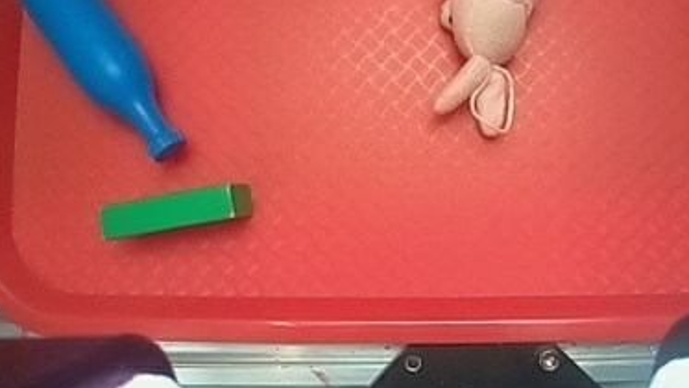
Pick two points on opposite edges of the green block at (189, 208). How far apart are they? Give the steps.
True size ~ 7.1 cm
Opposite edges: (102, 224), (251, 198)
Size in the image = sqrt((251 - 102)**2 + (224 - 198)**2) = 151 px
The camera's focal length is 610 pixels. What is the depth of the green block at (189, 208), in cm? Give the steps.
Depth = focal length * true size / size in the image = 610 * 7.1 / 151 = 28.7 cm
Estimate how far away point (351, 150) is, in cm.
30.4
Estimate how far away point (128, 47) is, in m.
0.296
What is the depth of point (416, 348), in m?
0.283
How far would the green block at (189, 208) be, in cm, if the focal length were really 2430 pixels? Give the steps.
Depth = focal length * true size / size in the image = 2430 * 7.1 / 151 = 114.3 cm
